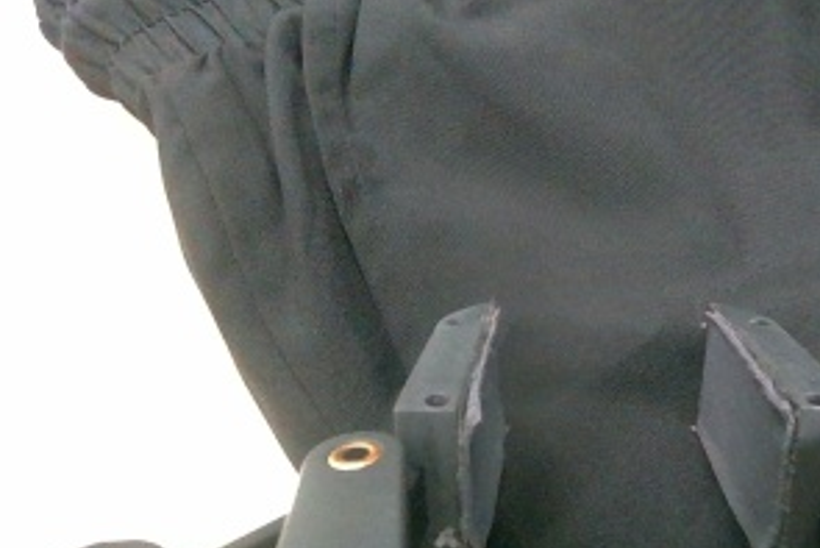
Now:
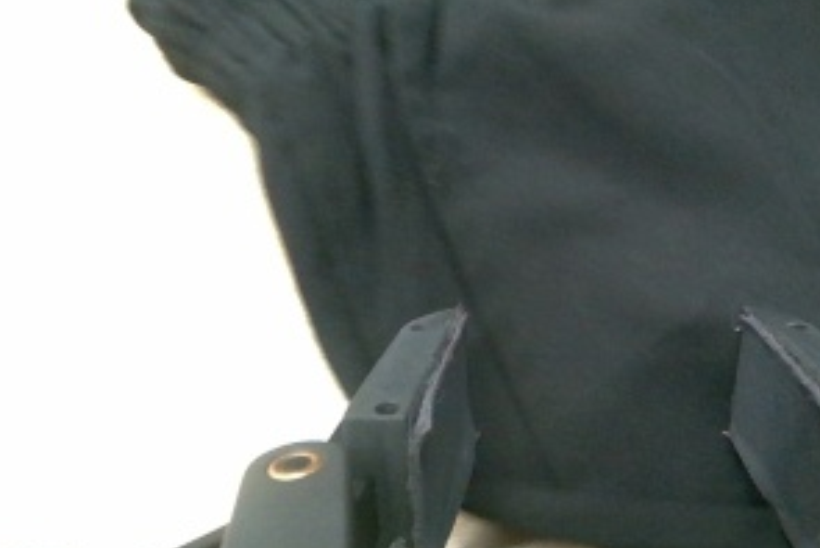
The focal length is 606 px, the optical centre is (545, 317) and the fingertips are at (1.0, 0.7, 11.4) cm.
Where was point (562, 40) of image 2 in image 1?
[477, 47]
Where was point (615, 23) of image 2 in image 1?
[530, 29]
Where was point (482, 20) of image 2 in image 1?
[396, 29]
